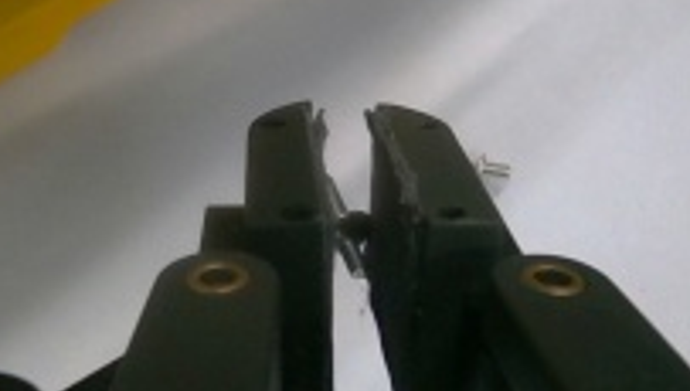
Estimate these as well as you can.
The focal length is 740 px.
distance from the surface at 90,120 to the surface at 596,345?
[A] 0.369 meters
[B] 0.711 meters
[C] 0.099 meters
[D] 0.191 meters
[D]
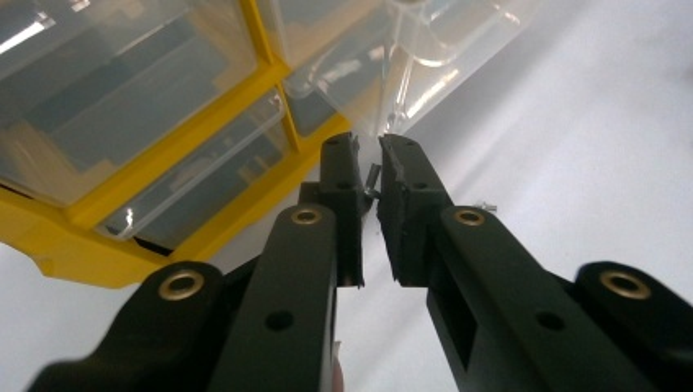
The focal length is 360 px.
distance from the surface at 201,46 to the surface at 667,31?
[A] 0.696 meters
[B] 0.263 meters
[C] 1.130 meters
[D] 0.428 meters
[D]
